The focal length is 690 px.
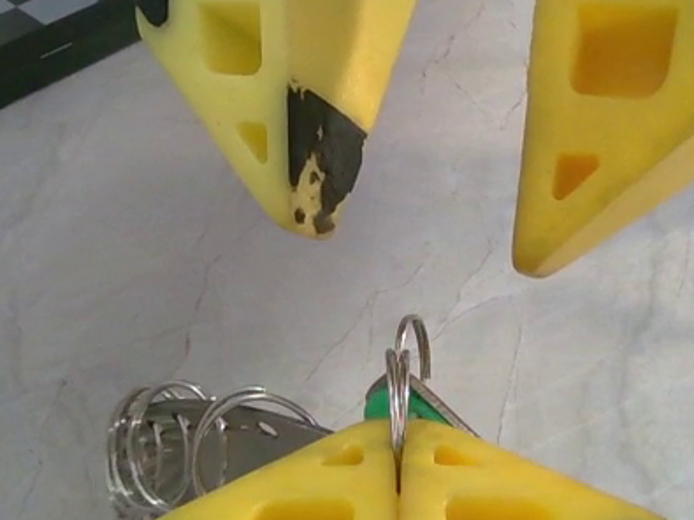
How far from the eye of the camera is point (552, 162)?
0.253ft

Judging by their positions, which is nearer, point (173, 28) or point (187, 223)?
point (173, 28)

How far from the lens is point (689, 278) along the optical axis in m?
0.318

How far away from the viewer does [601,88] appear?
7.8cm

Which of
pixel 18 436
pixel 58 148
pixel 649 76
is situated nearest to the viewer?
pixel 649 76

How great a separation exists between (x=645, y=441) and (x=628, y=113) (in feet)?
0.757

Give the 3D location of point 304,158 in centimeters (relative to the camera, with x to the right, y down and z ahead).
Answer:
(-0.6, -1.4, 9.7)

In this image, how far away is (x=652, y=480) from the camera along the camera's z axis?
0.845 feet

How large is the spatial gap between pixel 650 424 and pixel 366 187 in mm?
187

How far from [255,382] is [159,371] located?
44 millimetres

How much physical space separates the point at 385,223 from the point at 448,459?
0.280 m

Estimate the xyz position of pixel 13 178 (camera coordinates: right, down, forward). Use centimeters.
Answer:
(-19.4, -4.8, 41.1)

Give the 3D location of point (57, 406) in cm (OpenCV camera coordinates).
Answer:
(-12.2, 6.1, 30.5)

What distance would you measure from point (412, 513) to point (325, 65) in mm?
61

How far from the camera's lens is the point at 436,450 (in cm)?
8.3

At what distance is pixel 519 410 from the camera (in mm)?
282

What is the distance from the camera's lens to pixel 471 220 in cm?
35.6

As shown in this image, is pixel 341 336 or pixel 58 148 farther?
pixel 58 148

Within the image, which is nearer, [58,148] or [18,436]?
[18,436]

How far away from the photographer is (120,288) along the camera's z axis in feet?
1.137

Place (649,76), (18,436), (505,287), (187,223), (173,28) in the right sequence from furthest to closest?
(187,223) → (505,287) → (18,436) → (173,28) → (649,76)

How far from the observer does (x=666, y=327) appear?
30.1 centimetres

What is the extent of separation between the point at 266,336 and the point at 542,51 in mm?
258
